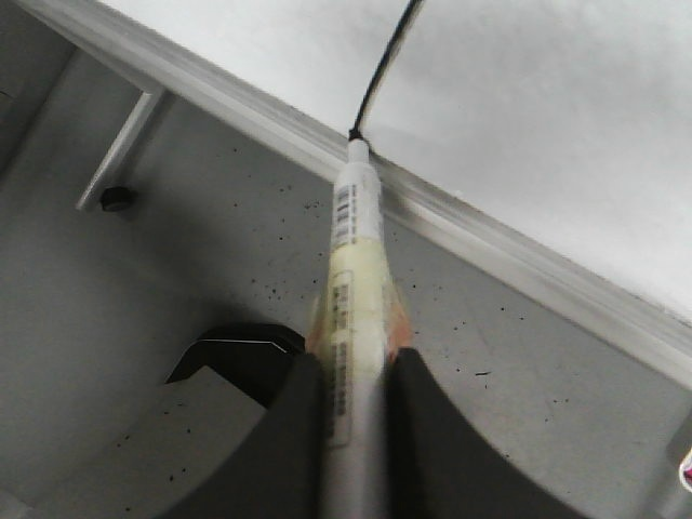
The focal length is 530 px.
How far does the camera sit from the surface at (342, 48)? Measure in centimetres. approx. 16.0 centimetres
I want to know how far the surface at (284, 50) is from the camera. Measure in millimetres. approx. 172 millimetres
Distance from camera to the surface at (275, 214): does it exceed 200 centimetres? nope
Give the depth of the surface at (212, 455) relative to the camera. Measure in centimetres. approx. 70.0 centimetres
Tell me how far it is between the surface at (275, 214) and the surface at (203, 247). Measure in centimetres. approx. 17.1 centimetres
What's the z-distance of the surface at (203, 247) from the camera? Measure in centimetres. approx. 112.2 centimetres
